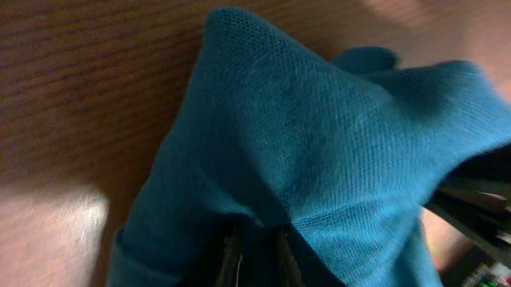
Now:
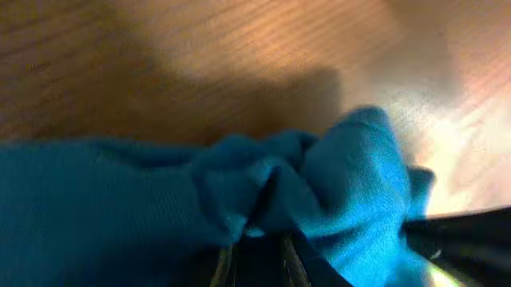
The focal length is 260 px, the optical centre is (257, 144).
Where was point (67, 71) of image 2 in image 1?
out of view
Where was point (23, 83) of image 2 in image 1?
out of view
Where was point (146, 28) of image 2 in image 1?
out of view
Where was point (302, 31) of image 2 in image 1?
out of view
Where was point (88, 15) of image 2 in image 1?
out of view
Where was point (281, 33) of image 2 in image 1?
out of view
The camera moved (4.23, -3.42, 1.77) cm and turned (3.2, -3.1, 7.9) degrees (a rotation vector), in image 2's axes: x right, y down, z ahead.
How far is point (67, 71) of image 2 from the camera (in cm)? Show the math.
Same point in image 1: out of view, so can't triangulate
Depth by eye ≈ 7.9 cm
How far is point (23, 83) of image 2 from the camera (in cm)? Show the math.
Same point in image 1: out of view, so can't triangulate
Depth by eye ≈ 7.5 cm
